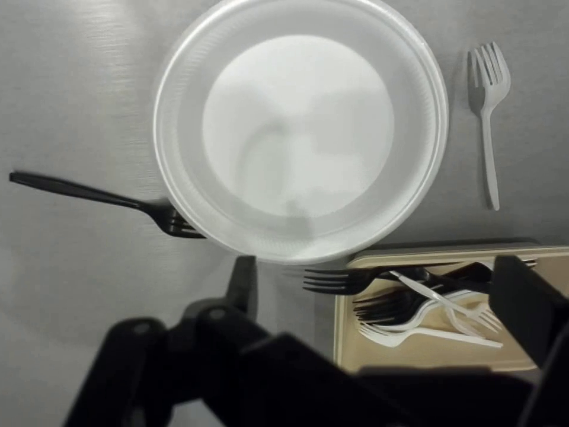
the white plate seen at 298,121 depth: 13.6 inches
the white fork seen at 487,127 depth from viewpoint: 14.1 inches
depth to the slim black fork seen at 105,196: 14.7 inches
